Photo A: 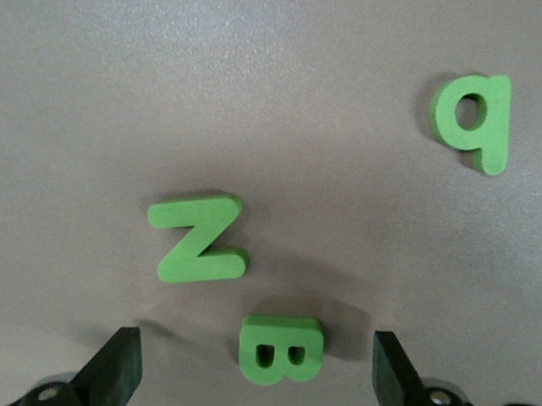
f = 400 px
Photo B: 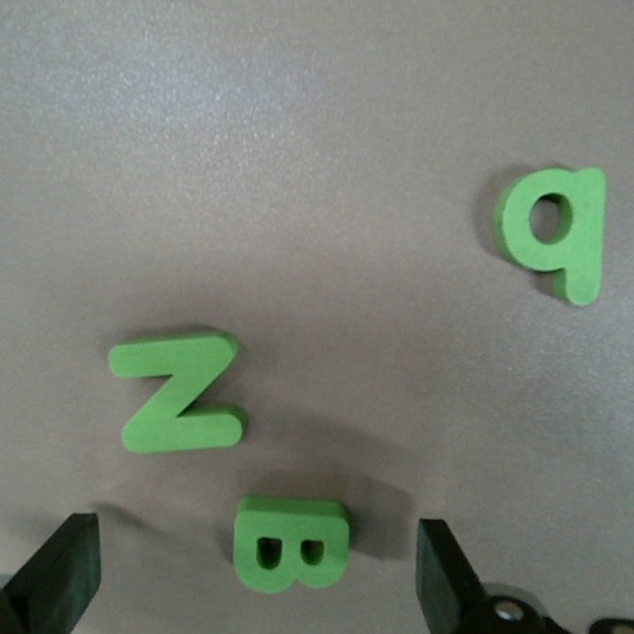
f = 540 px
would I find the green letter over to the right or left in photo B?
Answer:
Right
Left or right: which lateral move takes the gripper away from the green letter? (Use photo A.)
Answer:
Left
